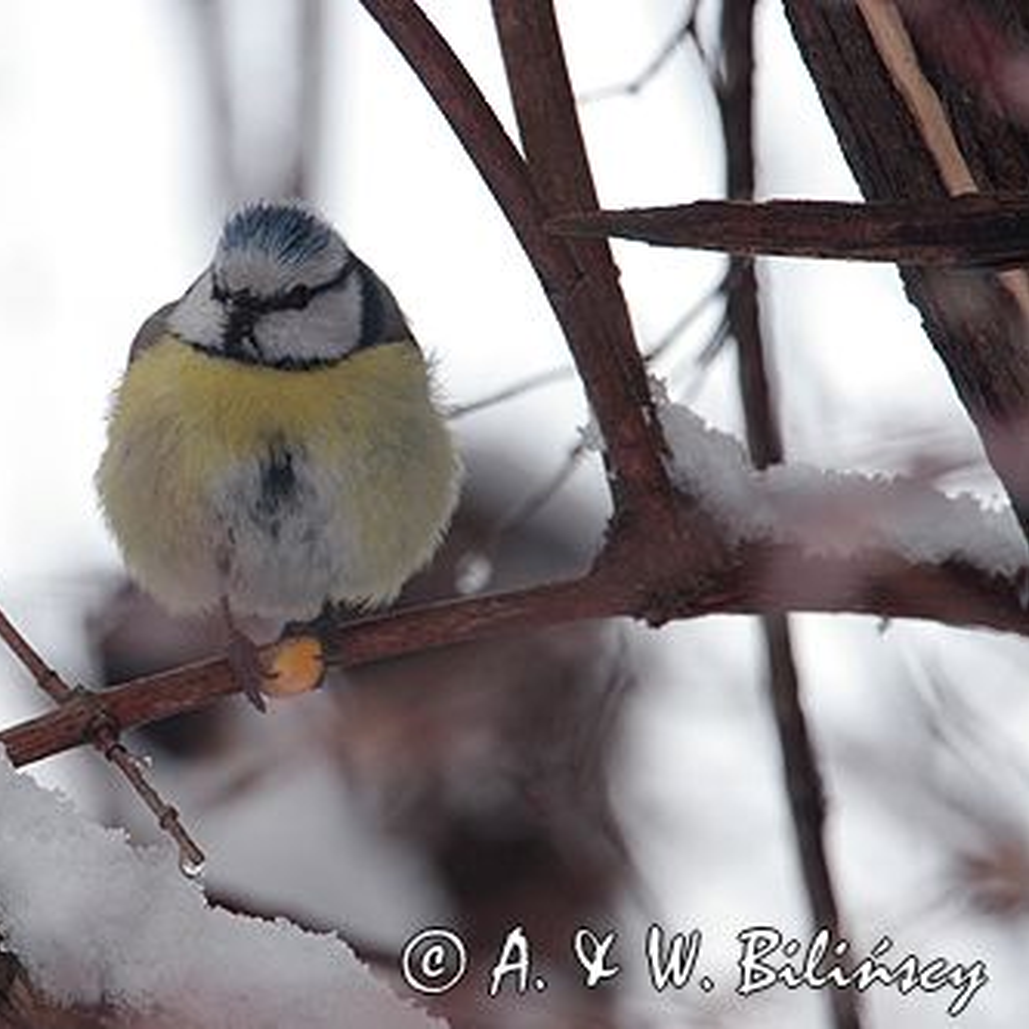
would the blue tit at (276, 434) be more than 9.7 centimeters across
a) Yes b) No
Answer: b
